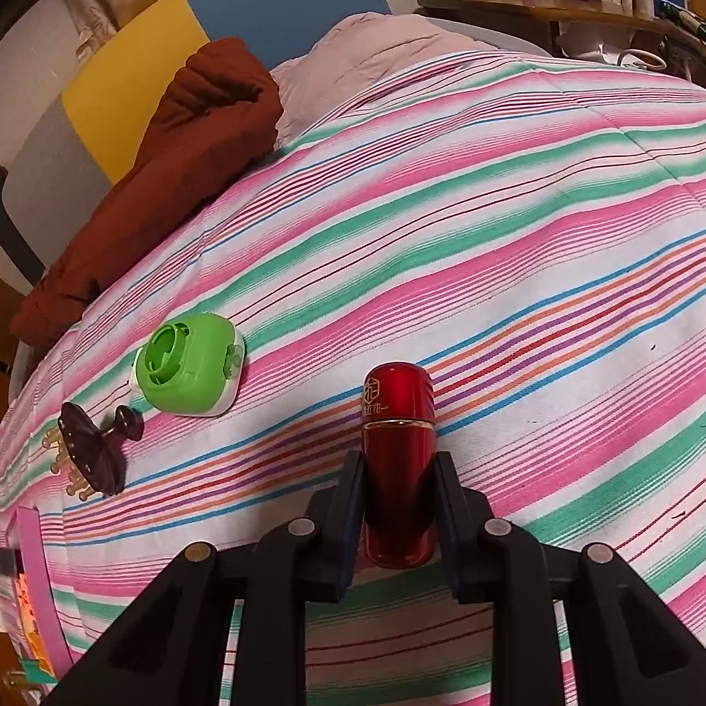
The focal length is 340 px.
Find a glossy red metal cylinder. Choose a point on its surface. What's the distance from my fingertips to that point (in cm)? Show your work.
Where the fingertips would meet: at (401, 464), depth ≈ 12.9 cm
Glossy red metal cylinder: at (397, 392), depth ≈ 11.5 cm
Forward = object depth - fingertip depth = 11.5 - 12.9 = -1.4 cm
Right of the fingertips ≈ -0.1 cm
Down from the fingertips ≈ -2.9 cm
Distance = sqrt(forward^2 + right^2 + down^2) = sqrt((-1.4)^2 + (-0.1)^2 + (-2.9)^2) = 3.2 cm
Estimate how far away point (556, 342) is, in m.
0.132
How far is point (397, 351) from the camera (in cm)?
15.0
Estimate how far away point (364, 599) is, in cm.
11.2
